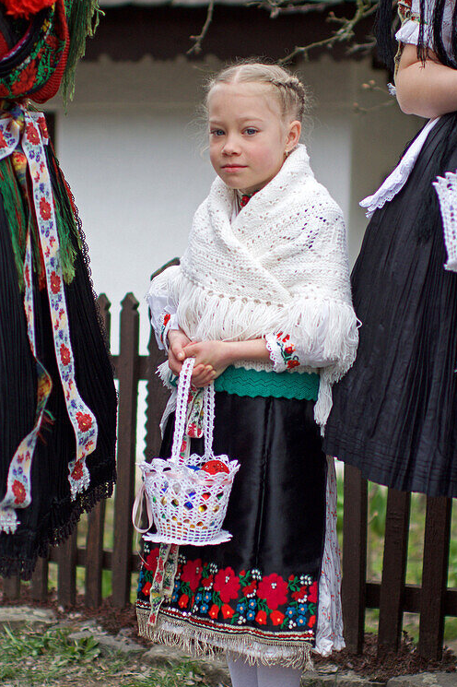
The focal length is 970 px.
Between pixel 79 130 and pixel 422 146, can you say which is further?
pixel 79 130

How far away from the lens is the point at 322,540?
2.22 m

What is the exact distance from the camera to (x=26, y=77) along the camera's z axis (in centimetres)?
196

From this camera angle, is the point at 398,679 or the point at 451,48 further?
the point at 398,679

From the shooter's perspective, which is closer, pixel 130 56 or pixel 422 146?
pixel 422 146

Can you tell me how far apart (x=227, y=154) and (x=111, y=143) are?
4330 millimetres

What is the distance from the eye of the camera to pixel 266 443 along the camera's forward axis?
7.16ft

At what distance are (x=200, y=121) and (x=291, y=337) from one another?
0.78 meters

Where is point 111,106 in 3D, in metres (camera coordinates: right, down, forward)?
(-0.76, -1.54, 6.43)

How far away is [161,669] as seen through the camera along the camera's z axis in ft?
10.7

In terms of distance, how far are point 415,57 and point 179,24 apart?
3.85 metres

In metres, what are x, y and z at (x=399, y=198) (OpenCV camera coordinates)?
(0.36, -0.31, 2.09)

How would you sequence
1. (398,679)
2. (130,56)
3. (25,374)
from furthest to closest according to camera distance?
(130,56)
(398,679)
(25,374)

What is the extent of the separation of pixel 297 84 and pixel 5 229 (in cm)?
86

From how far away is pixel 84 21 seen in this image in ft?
7.11

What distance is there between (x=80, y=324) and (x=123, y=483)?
73.1 inches

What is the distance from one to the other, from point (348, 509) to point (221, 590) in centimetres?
128

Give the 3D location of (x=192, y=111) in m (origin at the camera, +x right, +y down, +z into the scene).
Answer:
(-0.23, -1.47, 6.25)

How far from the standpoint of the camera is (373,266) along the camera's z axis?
2.11 meters

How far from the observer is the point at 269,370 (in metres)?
2.20

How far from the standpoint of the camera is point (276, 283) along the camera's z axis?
7.15 ft

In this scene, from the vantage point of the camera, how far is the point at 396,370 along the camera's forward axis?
1.98 metres

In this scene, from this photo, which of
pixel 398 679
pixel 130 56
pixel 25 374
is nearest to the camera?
pixel 25 374
